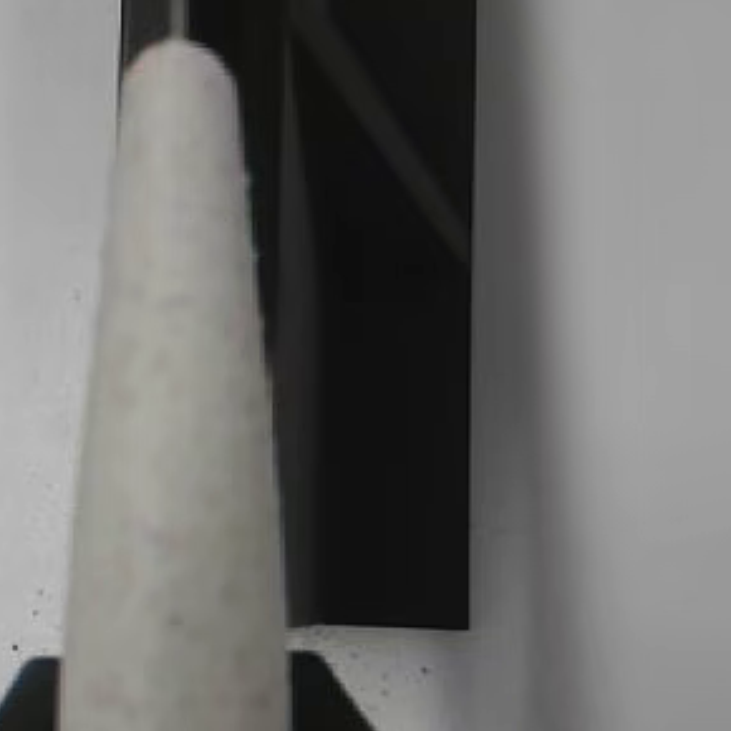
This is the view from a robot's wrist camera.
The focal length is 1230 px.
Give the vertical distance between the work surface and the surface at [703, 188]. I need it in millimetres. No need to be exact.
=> 0
